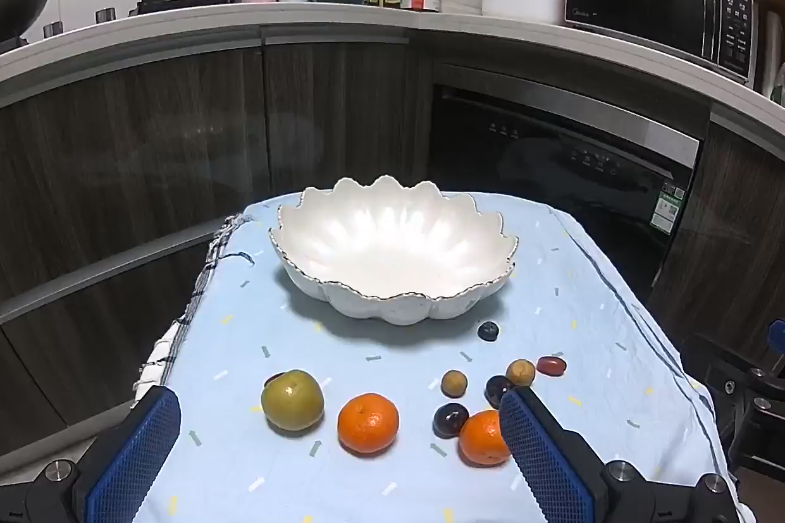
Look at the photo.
Prompt: Viewing this photo the right way up, on which side of the orange at (367,422) does the blueberry appear: right or left?
(1) right
(2) left
Response: (1)

Prompt: If you extend the line from the orange at (367,422) through the blueberry beyond the blueberry, does it keep heading right or left horizontally?
(1) right
(2) left
Response: (1)

Prompt: To move the red date to the centre of the picture, should it be slid right or left?
(1) left
(2) right
Response: (1)

